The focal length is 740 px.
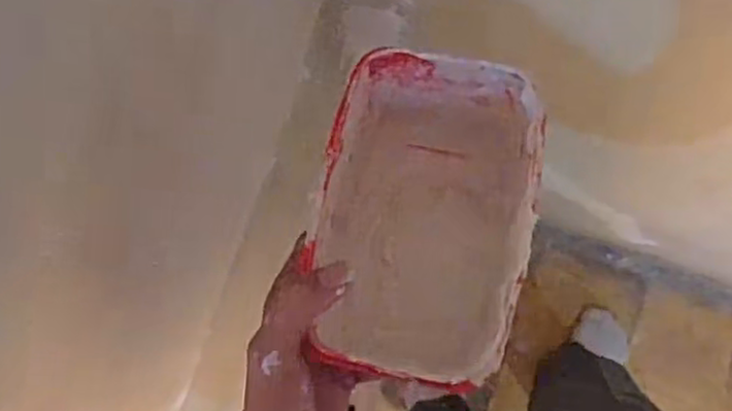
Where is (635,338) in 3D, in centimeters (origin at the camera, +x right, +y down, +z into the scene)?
(51.6, 25.5, 141.4)

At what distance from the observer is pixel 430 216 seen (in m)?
0.42

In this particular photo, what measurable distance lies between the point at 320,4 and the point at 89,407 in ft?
1.19

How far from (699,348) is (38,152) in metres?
1.35

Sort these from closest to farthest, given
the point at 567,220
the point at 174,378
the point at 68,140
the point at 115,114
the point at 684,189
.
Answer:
the point at 68,140 < the point at 115,114 < the point at 174,378 < the point at 684,189 < the point at 567,220

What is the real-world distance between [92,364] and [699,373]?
1282mm

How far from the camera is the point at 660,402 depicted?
55.80 inches

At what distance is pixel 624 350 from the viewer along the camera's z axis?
1.41 metres

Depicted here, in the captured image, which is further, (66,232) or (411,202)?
(411,202)

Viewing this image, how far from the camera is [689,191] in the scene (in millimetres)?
1098

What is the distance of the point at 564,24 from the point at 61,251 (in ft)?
1.36

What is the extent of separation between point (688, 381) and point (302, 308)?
4.219 ft

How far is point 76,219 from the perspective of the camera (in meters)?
0.39

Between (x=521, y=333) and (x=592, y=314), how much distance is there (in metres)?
0.14

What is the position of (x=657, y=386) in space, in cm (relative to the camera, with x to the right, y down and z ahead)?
(56.0, 34.9, 141.8)

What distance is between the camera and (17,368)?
0.35 metres

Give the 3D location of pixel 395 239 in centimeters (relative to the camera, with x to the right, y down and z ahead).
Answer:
(1.7, 2.0, 42.2)

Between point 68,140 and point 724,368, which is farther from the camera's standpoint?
point 724,368

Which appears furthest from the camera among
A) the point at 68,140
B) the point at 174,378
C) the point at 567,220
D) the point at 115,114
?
the point at 567,220

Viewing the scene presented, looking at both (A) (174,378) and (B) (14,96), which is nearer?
(B) (14,96)

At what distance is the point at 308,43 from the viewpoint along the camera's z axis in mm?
631

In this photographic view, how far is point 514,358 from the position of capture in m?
1.41

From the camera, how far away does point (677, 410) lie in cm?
141.7
